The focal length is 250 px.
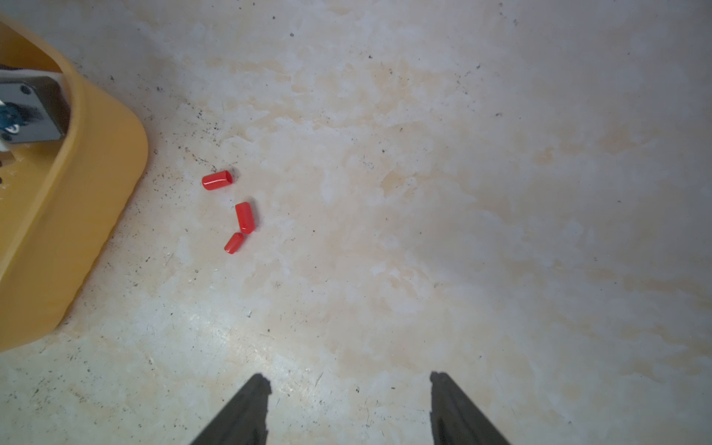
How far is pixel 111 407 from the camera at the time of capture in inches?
8.85

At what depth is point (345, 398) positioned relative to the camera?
0.657 ft

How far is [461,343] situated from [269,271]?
163 mm

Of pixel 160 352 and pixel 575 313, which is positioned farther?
pixel 160 352

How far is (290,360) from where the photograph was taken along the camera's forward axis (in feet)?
0.679

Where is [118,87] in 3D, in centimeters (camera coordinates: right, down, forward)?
(-22.0, -12.9, 23.6)

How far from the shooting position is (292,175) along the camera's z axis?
0.699 ft

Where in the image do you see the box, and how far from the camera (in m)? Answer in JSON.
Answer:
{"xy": [57, 230], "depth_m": 0.173}

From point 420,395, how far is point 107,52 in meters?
0.403

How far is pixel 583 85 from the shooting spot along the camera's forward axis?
18.9cm

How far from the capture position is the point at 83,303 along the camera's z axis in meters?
0.232

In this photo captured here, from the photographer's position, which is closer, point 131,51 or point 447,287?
point 447,287

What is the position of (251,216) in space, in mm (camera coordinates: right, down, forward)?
(-85, -14, 212)

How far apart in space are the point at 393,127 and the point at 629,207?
0.182m

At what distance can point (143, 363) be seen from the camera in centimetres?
22.3

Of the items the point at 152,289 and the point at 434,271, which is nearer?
the point at 434,271

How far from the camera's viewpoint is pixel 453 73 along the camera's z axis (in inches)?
7.91

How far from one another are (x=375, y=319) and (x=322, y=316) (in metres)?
0.043
